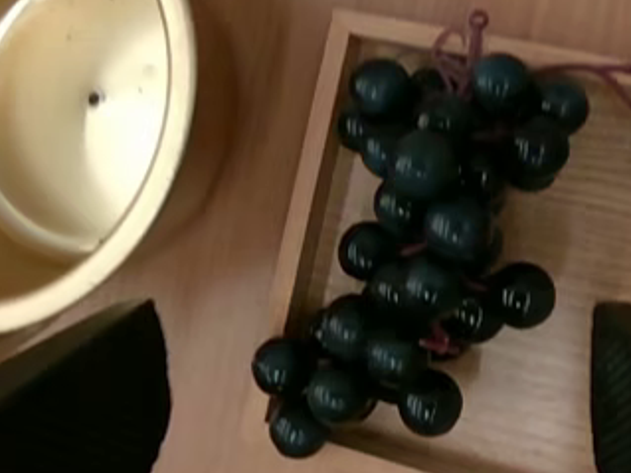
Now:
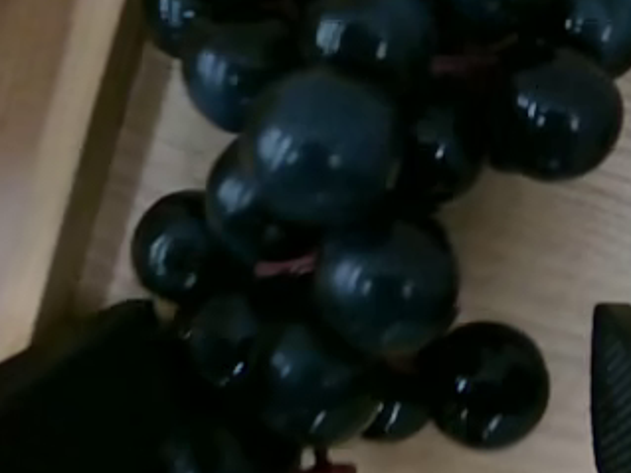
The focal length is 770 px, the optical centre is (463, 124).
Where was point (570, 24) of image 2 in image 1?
[544, 107]
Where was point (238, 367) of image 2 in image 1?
[395, 297]
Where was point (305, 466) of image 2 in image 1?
[435, 361]
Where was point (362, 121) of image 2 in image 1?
[437, 149]
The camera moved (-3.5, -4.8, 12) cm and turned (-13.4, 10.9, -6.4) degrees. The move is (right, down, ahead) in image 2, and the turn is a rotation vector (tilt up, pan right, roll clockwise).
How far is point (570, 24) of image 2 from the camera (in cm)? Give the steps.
Same point in image 1: (544, 107)
Lens distortion: small
Without the rotation = (544, 107) rotated by (13.4, -10.9, 6.4) degrees = (409, -76)
Parallax in x = 409 - 570 = -161 px
Pixels from centre = 409 - 463 = -54 px
Depth = (focal length * move right - pixels from centre * move ahead) / parallax = (770 * (-3.5) - (-54) * 12) / (-161) = (-2695 - (-648)) / (-161) = -2047 / (-161) = 12.7 cm
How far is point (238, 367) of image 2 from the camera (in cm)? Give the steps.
Same point in image 1: (395, 297)
Lens distortion: small
Without the rotation = (395, 297) rotated by (13.4, -10.9, 6.4) degrees = (237, 100)
Parallax in y = 100 - 367 = -267 px
Pixels from centre = 100 - 124 = -24 px
Depth = (focal length * move down - pixels from centre * move ahead) / parallax = (770 * (-4.8) - (-24) * 12) / (-267) = (-3696 - (-288)) / (-267) = -3408 / (-267) = 12.8 cm
